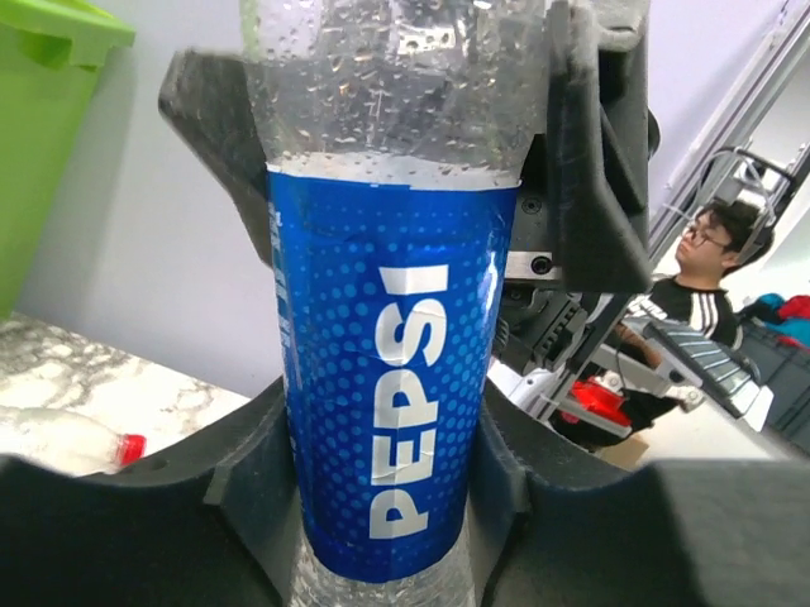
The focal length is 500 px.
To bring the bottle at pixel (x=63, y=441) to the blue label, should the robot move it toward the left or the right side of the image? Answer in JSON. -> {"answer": "right"}
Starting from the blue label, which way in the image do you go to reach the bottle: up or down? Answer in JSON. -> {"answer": "down"}
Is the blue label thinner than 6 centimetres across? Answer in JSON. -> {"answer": true}
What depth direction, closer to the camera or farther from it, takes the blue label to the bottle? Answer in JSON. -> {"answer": "farther"}
